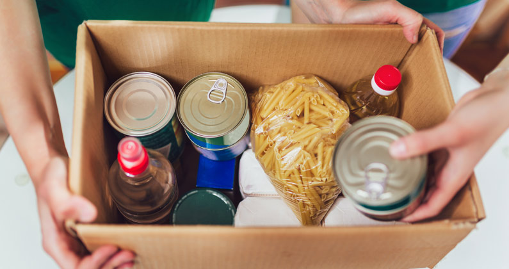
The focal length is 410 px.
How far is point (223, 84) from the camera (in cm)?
53.0
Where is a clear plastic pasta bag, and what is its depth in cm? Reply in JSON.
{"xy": [299, 141], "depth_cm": 49.6}
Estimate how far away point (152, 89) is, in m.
0.525
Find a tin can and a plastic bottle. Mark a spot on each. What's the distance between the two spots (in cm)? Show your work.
Tin can: pixel (378, 168), depth ≈ 39.0 cm
Plastic bottle: pixel (142, 184), depth ≈ 47.3 cm
Offset across the image ≈ 24.9 cm
Depth offset = 47.3 - 39.0 = 8.3 cm
Straight-line distance = sqrt(offset across the image^2 + depth offset^2) = sqrt(24.9^2 + 8.3^2) = 26.2 cm
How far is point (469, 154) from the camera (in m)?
0.396
